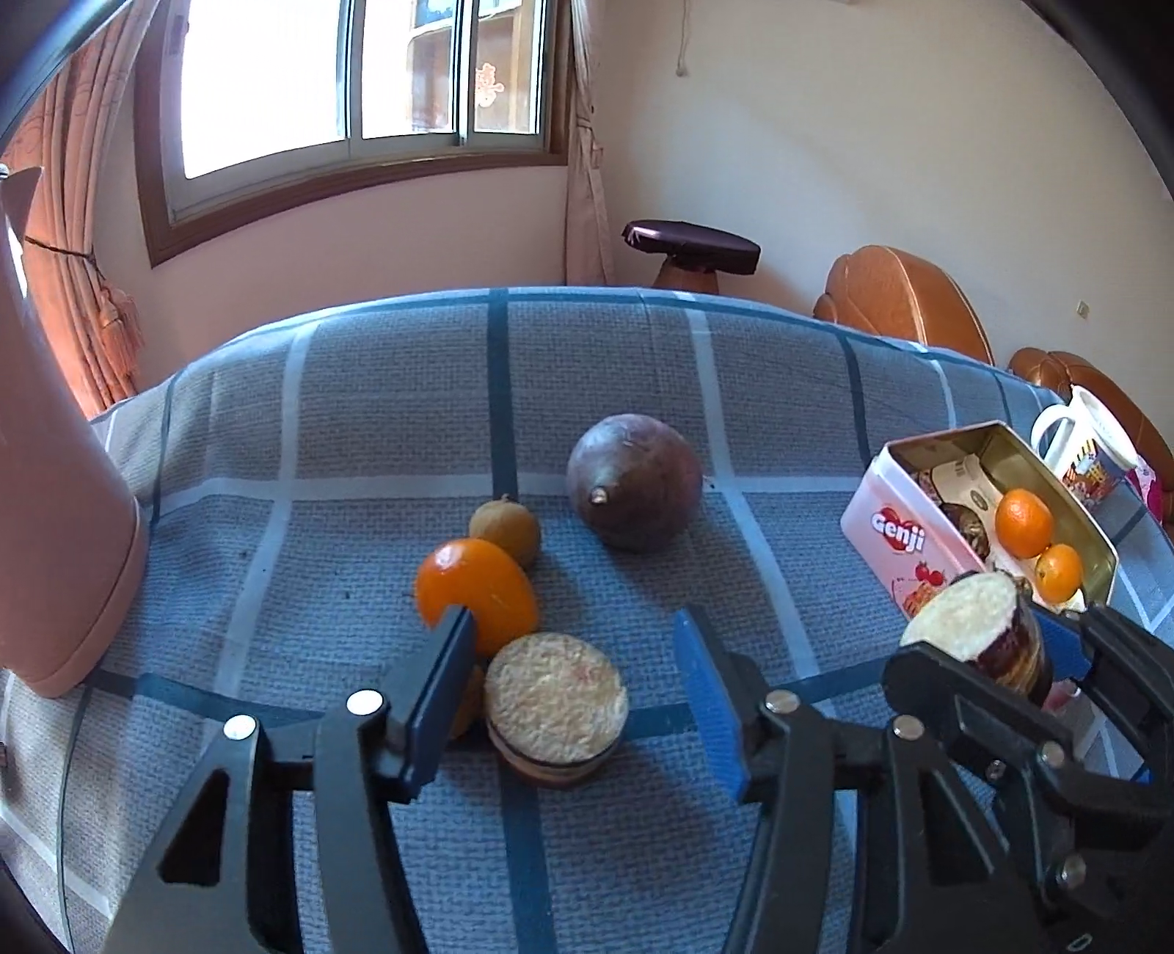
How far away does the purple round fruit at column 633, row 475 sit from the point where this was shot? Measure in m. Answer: It's about 0.150 meters away.
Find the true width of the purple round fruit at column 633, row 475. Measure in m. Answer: Close to 0.050 meters.
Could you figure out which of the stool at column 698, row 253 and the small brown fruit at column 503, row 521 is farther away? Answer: The stool is the farther one.
